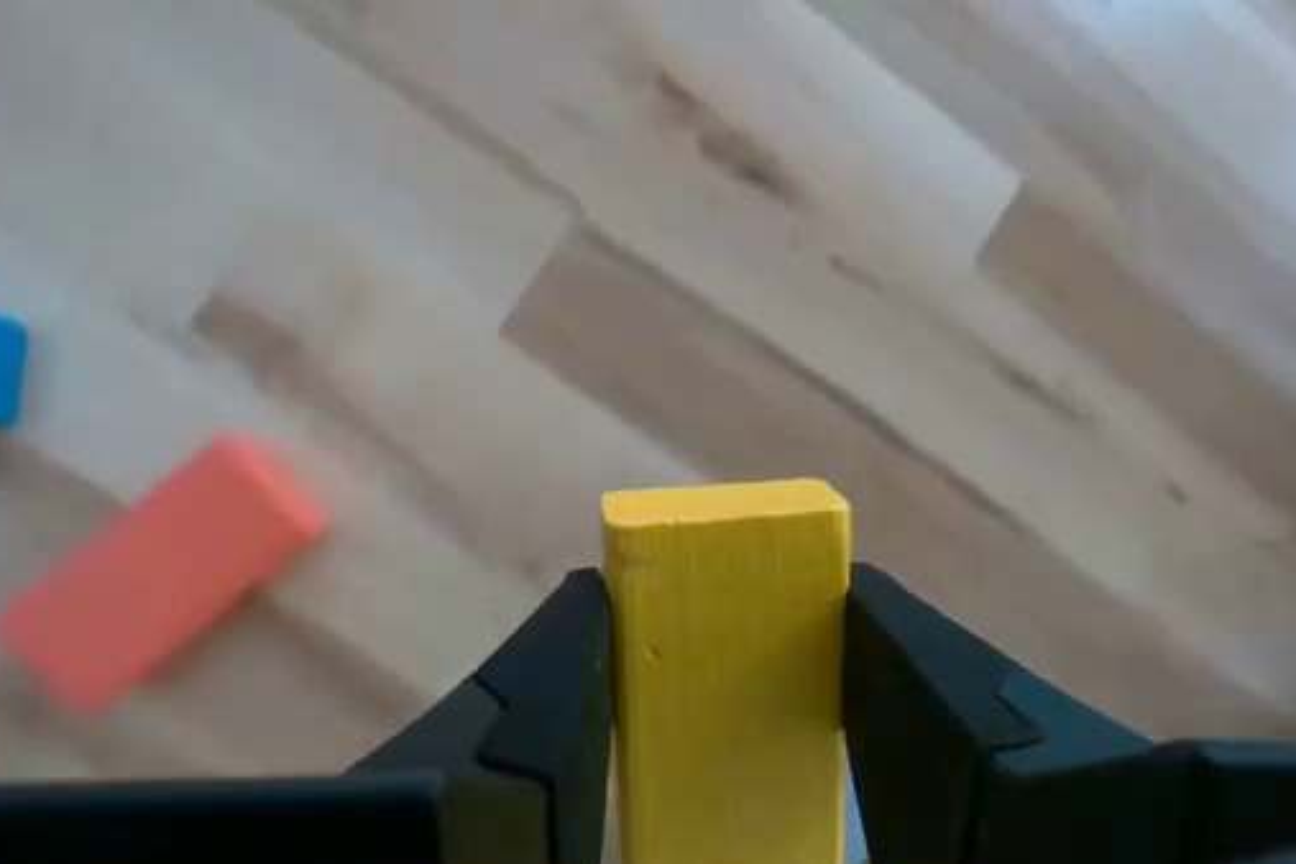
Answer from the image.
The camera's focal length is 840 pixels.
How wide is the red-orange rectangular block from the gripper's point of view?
roughly 3.0 cm
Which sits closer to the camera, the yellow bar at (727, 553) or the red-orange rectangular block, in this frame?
the yellow bar
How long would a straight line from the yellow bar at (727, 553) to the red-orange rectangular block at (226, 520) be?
roughly 13.1 cm
